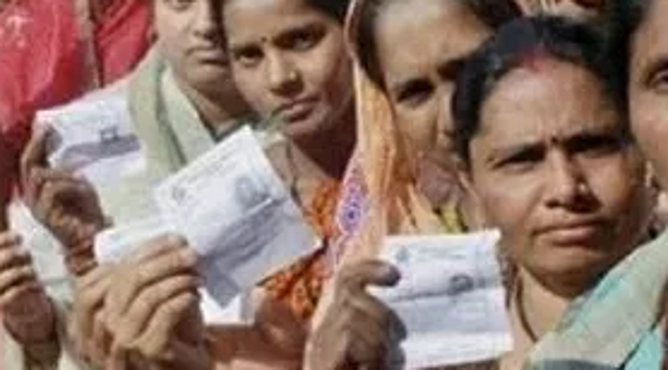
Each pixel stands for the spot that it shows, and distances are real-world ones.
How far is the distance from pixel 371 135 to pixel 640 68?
603 millimetres

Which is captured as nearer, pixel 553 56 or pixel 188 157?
pixel 553 56

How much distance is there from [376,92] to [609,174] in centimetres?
46

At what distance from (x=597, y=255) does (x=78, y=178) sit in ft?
3.05

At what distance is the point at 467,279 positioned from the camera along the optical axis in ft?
6.44

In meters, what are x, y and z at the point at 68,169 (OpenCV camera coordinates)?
(-0.36, -0.02, 3.03)

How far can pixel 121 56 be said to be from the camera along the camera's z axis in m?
4.13

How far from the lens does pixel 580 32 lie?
2365 mm

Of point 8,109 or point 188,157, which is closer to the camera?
point 188,157

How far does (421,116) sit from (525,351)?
0.44m

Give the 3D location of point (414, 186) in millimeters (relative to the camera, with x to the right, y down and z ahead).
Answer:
(96, 1, 2623)

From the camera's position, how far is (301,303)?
273 centimetres

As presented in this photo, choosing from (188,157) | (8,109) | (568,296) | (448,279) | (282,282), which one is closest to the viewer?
(448,279)

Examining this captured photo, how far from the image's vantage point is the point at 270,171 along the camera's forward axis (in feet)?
7.46

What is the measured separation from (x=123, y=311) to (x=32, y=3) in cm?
216

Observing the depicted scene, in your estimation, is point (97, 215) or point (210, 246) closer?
point (210, 246)

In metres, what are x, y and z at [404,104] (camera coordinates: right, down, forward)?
(0.08, -0.10, 2.65)

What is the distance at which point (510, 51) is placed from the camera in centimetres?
236

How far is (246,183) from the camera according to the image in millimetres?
2265

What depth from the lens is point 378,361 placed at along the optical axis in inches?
77.1

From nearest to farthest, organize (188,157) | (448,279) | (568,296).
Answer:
(448,279), (568,296), (188,157)

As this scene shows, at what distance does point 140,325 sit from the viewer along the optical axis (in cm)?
218

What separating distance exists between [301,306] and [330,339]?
772 mm
